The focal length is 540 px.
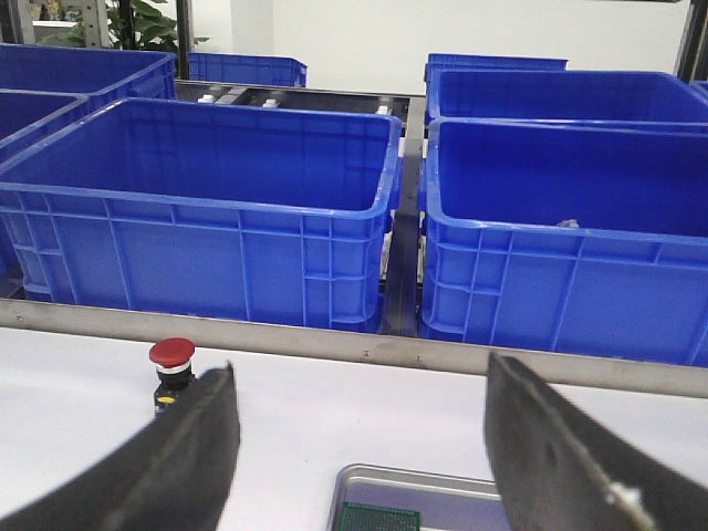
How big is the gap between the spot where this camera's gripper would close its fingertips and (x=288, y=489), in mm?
361

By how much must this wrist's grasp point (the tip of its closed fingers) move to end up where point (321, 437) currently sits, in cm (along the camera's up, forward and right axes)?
(-13.4, 37.4, -2.9)

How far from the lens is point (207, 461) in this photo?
0.094 meters

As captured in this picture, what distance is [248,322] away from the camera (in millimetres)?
605

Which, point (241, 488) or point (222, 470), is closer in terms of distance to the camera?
point (222, 470)

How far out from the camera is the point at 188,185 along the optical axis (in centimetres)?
86.1

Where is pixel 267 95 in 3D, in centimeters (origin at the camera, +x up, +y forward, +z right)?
(41.3, 143.4, -21.9)

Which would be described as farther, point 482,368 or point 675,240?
point 482,368

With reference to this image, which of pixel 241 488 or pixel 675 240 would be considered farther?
pixel 675 240

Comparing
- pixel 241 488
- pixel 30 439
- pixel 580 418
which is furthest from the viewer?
pixel 30 439

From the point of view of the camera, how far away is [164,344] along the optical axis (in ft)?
1.591

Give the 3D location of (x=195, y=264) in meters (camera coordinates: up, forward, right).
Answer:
(-0.013, 0.583, -0.166)

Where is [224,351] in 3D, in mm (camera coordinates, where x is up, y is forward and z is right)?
(-110, 609, -141)

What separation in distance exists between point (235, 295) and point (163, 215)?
11.5 cm

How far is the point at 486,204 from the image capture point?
804 mm

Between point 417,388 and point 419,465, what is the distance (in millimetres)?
102

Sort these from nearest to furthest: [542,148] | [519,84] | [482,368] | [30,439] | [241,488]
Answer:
1. [241,488]
2. [30,439]
3. [482,368]
4. [542,148]
5. [519,84]

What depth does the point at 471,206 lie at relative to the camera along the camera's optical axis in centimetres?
80.8

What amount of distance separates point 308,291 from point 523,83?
664 mm

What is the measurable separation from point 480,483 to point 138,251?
40.5 cm

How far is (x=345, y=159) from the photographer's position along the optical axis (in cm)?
81.0

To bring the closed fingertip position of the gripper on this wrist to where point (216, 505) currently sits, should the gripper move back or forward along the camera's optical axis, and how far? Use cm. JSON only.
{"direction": "back", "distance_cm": 1.7}

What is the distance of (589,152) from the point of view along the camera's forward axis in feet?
2.455

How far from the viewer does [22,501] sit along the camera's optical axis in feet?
1.371

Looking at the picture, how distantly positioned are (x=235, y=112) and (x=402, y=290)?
370mm

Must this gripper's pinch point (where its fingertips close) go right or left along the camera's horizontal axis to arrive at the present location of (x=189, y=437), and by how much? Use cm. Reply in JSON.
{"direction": "left", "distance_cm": 2.8}

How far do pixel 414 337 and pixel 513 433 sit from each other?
491 mm
